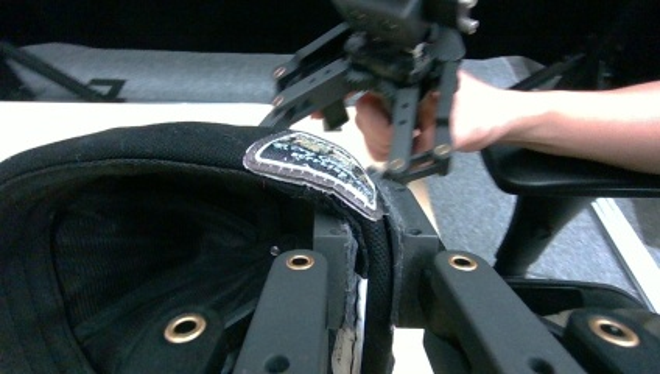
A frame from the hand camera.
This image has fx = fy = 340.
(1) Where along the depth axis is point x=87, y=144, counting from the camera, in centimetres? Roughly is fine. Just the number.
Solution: 8
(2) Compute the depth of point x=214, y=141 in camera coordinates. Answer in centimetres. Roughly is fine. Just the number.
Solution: 8
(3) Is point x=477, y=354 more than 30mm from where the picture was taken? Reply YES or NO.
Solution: YES.
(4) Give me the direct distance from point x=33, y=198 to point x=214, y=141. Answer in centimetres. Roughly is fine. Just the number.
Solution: 6
